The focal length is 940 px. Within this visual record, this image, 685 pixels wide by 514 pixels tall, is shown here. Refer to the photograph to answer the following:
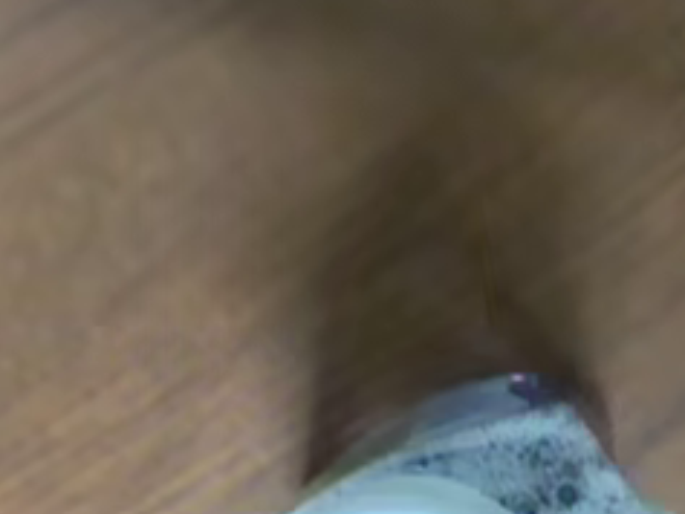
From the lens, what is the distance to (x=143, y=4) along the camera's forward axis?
261 millimetres

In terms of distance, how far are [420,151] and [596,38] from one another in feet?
0.17

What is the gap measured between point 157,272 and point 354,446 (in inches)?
2.81

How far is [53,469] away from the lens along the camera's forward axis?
0.26m

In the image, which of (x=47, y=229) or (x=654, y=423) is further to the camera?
(x=47, y=229)

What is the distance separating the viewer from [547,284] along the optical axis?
241mm

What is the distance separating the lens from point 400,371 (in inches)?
9.67

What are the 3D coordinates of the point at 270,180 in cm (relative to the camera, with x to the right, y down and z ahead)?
(-2.0, -2.0, 25.3)

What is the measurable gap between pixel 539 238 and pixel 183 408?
4.12 inches

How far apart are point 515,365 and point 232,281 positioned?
7.8 cm

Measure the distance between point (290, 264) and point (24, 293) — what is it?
0.256 feet

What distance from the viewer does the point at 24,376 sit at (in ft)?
0.86

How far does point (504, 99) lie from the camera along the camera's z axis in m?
0.24

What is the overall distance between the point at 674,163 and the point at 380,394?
0.308 feet

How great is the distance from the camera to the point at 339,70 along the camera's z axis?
9.93 inches

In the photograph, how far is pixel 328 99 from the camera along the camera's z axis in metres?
0.25

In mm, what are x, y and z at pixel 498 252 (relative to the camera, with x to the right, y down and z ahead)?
(40, -1, 243)

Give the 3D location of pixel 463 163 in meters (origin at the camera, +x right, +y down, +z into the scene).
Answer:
(0.031, -0.024, 0.246)

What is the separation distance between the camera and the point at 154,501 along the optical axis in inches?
9.99
